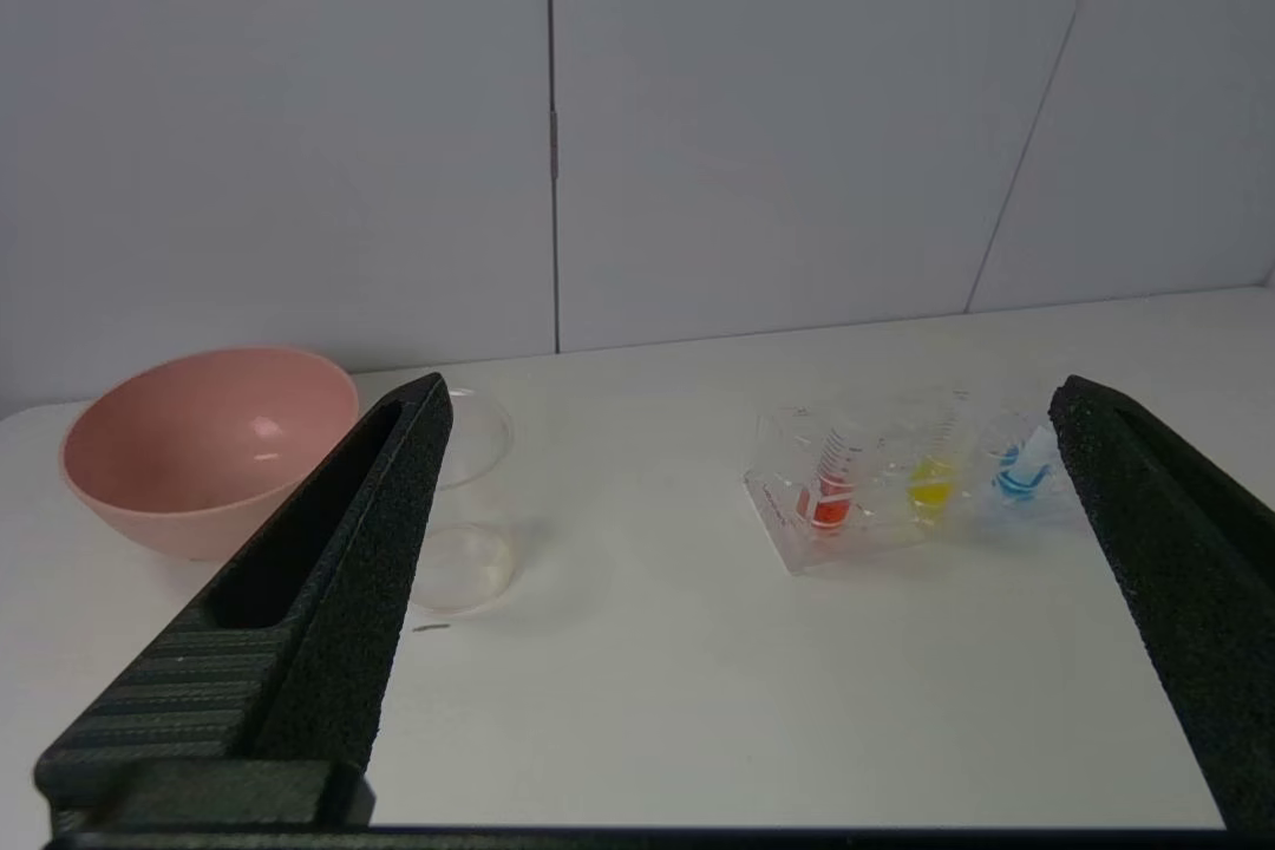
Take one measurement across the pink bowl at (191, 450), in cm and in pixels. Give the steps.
Physical size: about 14.5 cm
Opposite edges: (115, 528), (284, 348)
Size in the image = sqrt((284 - 115)^2 + (528 - 348)^2) = 247 px
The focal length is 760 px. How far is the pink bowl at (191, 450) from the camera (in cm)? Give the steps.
Depth = focal length * physical size / size in the image = 760 * 14.5 / 247 = 44.6 cm
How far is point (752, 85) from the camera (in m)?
0.53
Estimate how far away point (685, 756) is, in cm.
37.8
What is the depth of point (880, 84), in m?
0.56
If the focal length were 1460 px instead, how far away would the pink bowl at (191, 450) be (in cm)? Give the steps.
Depth = focal length * physical size / size in the image = 1460 * 14.5 / 247 = 85.7 cm
